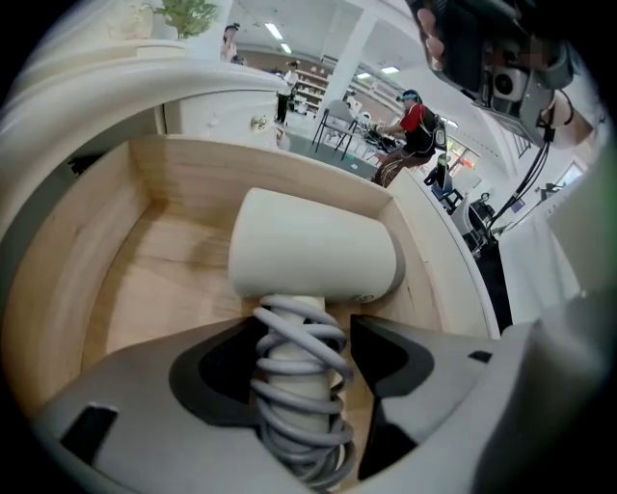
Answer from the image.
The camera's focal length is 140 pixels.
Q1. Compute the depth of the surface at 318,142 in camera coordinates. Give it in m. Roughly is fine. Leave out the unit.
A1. 3.0

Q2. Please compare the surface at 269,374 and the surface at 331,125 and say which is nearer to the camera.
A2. surface at 269,374

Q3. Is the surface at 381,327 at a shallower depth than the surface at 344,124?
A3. Yes.

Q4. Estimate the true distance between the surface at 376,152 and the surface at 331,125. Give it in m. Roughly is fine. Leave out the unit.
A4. 1.6

